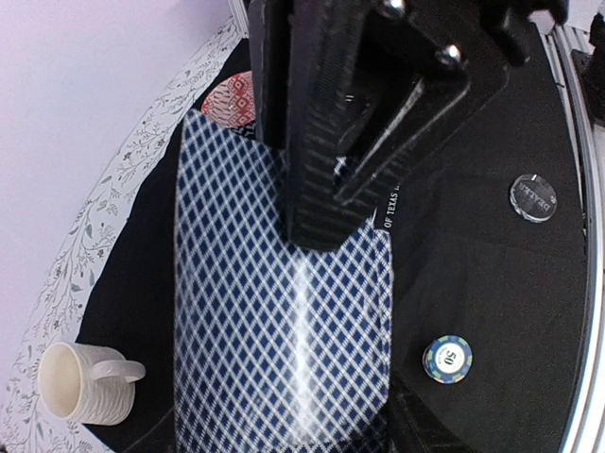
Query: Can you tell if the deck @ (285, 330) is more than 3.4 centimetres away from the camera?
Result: yes
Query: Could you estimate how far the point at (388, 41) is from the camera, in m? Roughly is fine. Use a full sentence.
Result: The camera sees the point at (388, 41) at a depth of 0.07 metres.
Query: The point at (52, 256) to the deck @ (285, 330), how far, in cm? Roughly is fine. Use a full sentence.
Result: Going straight from the point at (52, 256) to the deck @ (285, 330) covers 56 centimetres.
